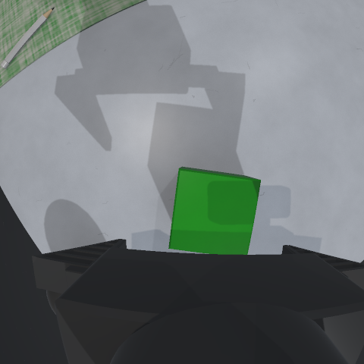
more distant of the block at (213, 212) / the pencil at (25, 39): the pencil
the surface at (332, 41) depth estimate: 0.20 m
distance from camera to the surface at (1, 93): 0.22 m
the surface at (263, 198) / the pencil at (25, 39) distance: 0.31 m
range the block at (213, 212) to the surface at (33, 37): 0.27 m
